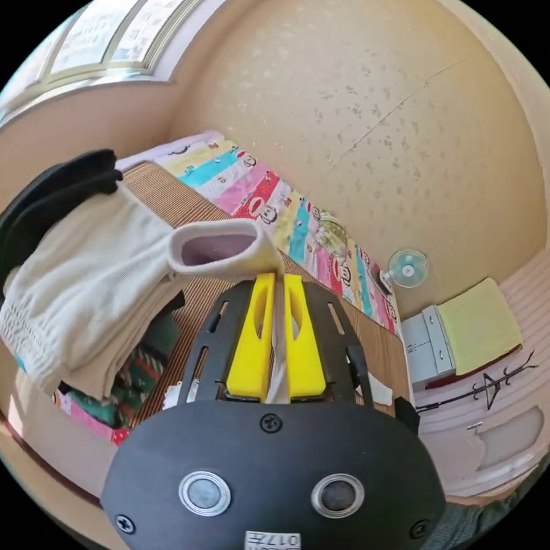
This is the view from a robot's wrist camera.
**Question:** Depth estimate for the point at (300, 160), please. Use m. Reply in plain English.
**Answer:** Along the camera's viewing axis, the point at (300, 160) is 1.55 m out.

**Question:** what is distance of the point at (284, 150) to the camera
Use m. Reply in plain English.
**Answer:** Looking through the camera, the point at (284, 150) is about 1.51 m away.

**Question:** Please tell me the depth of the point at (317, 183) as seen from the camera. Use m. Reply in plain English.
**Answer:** The distance from the camera to the point at (317, 183) is 1.68 m.

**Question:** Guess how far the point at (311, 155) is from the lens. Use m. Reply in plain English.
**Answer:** The estimated depth of the point at (311, 155) from the camera is 1.50 m.

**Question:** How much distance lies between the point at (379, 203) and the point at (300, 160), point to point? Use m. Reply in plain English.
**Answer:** The estimated distance from the point at (300, 160) to the point at (379, 203) is 0.93 m.

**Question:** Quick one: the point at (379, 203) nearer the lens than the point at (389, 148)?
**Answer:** no

